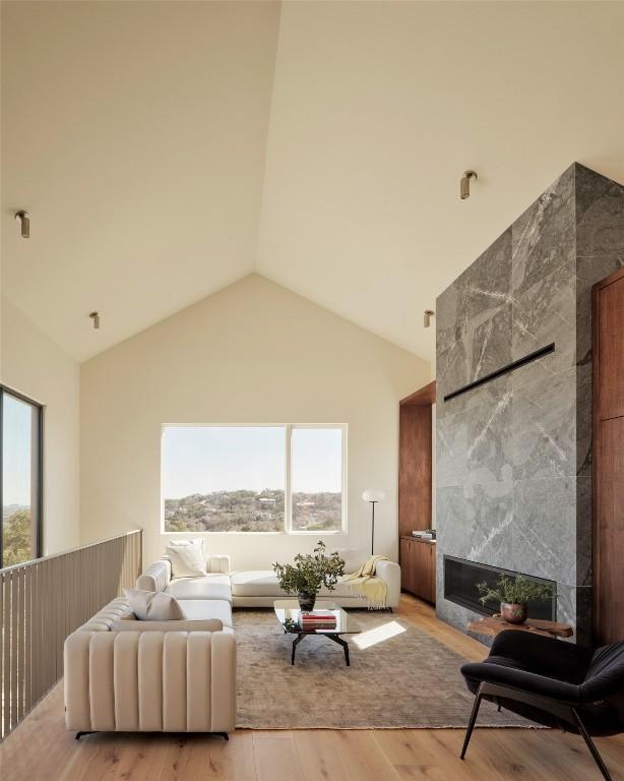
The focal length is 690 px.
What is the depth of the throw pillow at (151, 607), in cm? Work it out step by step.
Edge pixels: (127, 605), (181, 608)
True size: about 31.0 cm
Apparent size = sqrt((181 - 127)^2 + (608 - 605)^2) = 54 px
Distance = focal length * true size / apparent size = 690 * 31.0 / 54 = 396.1 cm
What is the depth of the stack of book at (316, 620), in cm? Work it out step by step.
Edge pixels: (300, 621), (337, 620)
True size: about 28.0 cm
Apparent size = sqrt((337 - 300)^2 + (621 - 620)^2) = 37 px
Distance = focal length * true size / apparent size = 690 * 28.0 / 37 = 522.2 cm
